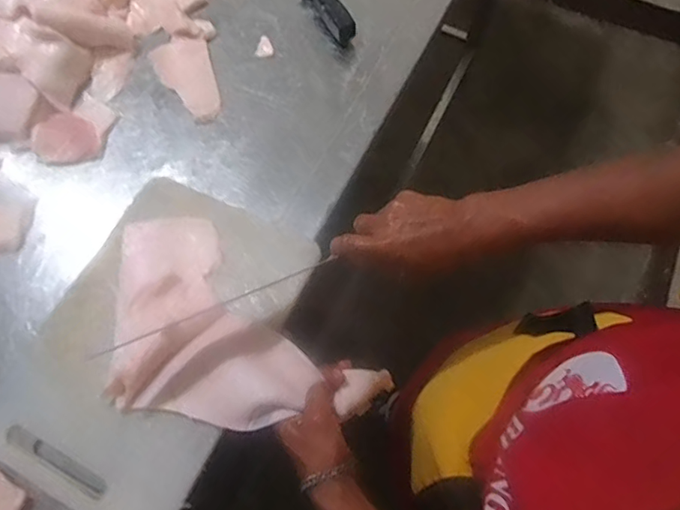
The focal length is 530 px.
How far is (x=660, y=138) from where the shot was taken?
1698 millimetres

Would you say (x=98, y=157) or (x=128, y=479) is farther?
(x=98, y=157)

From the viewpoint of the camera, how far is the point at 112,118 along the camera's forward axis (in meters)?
0.693

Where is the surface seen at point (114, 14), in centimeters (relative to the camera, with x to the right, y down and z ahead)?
(-30.9, -32.9, 72.3)

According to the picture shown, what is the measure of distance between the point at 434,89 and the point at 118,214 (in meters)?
1.093

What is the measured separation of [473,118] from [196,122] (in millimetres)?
1056

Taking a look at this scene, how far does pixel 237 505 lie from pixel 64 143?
80.6 centimetres

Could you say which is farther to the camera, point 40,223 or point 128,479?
point 40,223

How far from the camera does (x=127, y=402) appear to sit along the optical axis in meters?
0.522

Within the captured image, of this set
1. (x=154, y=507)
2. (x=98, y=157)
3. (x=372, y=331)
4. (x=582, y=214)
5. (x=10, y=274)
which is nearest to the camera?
(x=582, y=214)

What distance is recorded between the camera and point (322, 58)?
73.3 centimetres

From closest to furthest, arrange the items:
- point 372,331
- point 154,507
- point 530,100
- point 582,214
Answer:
point 582,214
point 154,507
point 372,331
point 530,100

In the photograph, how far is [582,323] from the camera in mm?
501

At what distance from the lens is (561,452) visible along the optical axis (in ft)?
1.055

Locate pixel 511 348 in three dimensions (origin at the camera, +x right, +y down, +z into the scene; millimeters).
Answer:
(176, 95, 540)

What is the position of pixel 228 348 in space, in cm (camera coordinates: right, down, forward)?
(-11.5, 9.6, 54.4)

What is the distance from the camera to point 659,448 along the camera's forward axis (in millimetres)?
269

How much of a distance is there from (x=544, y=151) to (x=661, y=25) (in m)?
0.578

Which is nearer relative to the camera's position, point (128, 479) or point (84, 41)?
point (128, 479)

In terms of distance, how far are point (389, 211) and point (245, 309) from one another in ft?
0.604

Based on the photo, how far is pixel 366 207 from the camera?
1.421m

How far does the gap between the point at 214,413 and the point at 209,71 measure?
445 millimetres

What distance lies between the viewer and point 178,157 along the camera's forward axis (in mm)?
680
